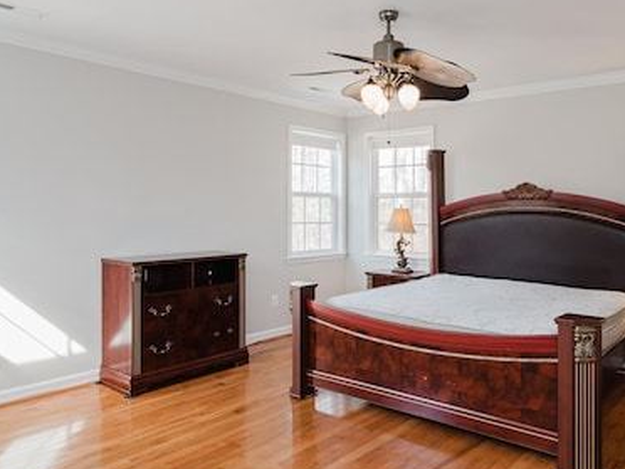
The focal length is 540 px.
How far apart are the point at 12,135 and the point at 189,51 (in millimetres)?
1371

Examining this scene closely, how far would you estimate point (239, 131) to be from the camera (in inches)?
213

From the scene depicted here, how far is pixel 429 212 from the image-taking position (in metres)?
5.57

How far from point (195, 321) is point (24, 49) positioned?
2.37 meters

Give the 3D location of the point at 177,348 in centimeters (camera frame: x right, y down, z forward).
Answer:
(-104, 88, 443)

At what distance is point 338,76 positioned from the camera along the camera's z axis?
480 centimetres

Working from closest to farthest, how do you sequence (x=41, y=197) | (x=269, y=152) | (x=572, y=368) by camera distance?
1. (x=572, y=368)
2. (x=41, y=197)
3. (x=269, y=152)

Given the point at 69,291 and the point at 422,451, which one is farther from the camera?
the point at 69,291

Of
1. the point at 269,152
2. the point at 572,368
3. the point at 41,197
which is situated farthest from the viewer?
the point at 269,152

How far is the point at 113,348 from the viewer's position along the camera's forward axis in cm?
436

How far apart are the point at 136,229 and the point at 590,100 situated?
407 cm

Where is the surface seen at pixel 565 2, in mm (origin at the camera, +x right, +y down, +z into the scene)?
(1463, -1341, 2966)

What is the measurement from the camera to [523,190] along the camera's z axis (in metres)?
4.84

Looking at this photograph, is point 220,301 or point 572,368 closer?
point 572,368

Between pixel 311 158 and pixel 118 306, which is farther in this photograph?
pixel 311 158

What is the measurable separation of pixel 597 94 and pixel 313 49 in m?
2.54

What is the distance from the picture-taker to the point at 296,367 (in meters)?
3.97

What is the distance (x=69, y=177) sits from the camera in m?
4.28

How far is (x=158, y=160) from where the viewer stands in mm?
4796

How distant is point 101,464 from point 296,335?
144 cm

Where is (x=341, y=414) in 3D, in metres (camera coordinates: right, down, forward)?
(0.20, 1.18, 3.65)

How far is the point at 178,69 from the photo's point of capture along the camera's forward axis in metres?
4.81

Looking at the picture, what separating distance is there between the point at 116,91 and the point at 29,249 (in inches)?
54.9
